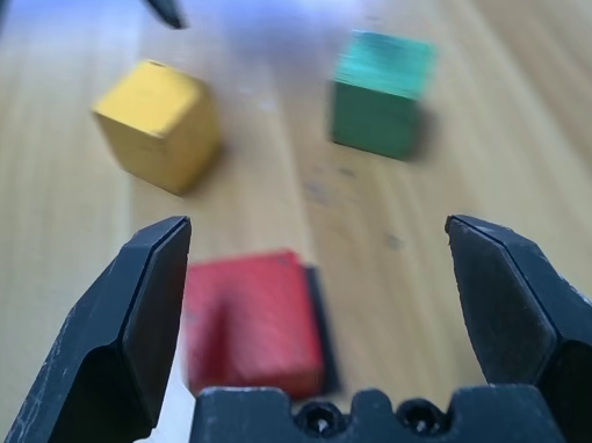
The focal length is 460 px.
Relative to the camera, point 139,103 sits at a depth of 19.7 centimeters.
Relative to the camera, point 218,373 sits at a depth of 13.2 centimeters.
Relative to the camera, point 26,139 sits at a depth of 23.7 centimeters.
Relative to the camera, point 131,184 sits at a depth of 22.0 centimeters.
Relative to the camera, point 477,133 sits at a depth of 23.8 centimeters.
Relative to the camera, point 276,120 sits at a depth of 24.6 centimeters.
